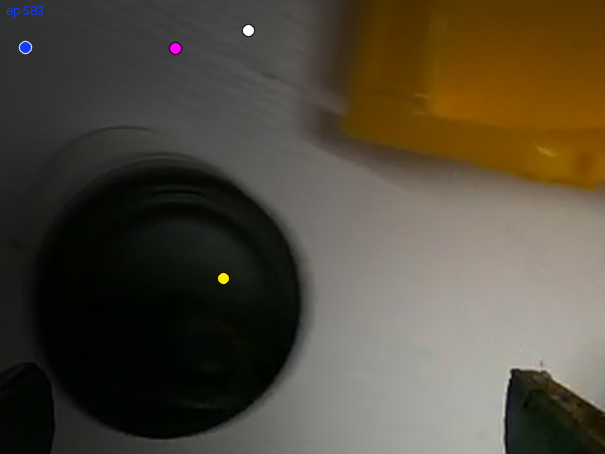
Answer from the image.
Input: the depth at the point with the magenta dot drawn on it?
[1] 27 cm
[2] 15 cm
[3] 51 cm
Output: [1]
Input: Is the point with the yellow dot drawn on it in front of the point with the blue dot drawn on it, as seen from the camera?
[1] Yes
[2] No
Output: [1]
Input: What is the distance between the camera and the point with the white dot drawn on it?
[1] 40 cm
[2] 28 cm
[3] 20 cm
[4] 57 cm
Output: [2]
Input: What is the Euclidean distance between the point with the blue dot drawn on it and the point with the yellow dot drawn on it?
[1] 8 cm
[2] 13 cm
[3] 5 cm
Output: [2]
